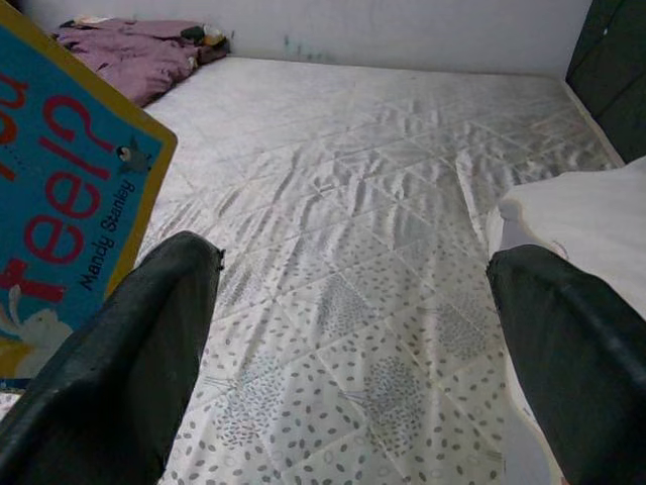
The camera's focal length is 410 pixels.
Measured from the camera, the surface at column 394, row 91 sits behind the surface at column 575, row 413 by 42.3 inches.
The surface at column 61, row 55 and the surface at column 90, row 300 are 5.3 inches apart.
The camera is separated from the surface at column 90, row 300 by 8.9 inches.
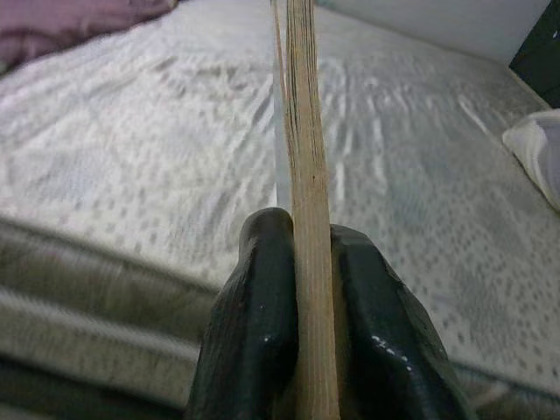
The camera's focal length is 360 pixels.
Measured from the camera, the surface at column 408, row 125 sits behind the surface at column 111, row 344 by 14.2 inches.
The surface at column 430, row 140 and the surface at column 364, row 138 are 6.4 inches apart.
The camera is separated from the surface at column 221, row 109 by 22.2 inches.
